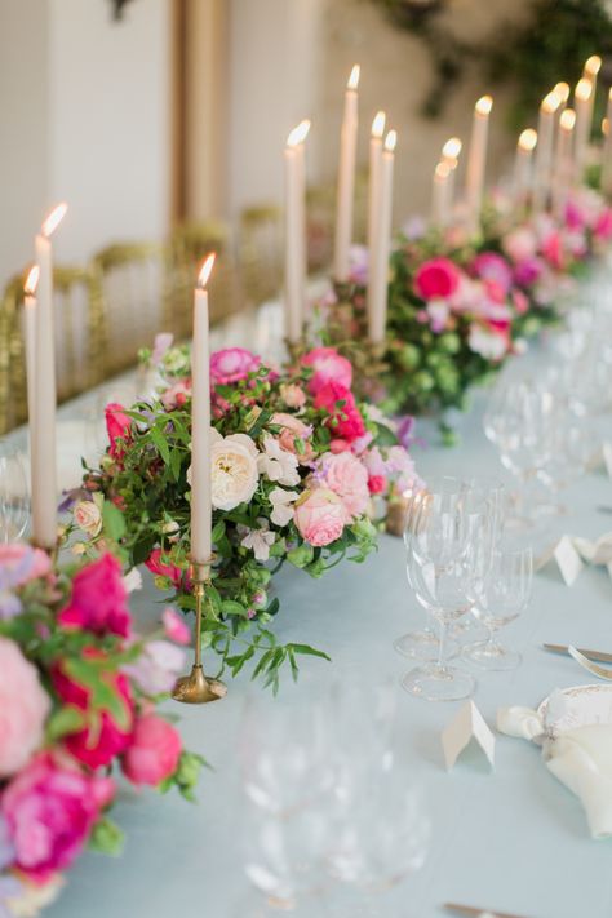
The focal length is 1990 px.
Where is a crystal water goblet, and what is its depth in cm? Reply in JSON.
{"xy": [501, 606], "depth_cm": 182.6}
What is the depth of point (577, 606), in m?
2.042
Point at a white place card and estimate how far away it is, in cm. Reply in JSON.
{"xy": [468, 735], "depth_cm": 166.7}
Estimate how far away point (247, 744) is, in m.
1.388
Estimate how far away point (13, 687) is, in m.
1.346
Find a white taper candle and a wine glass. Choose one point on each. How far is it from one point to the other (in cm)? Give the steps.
White taper candle: at (202, 422), depth ≈ 163.2 cm
Wine glass: at (446, 581), depth ≈ 178.8 cm
Offset in the image plane ≈ 25.3 cm
Depth offset = 178.8 - 163.2 = 15.6 cm
Distance = √(offset in the image plane² + depth offset²) = √(25.3² + 15.6²) = 29.7 cm
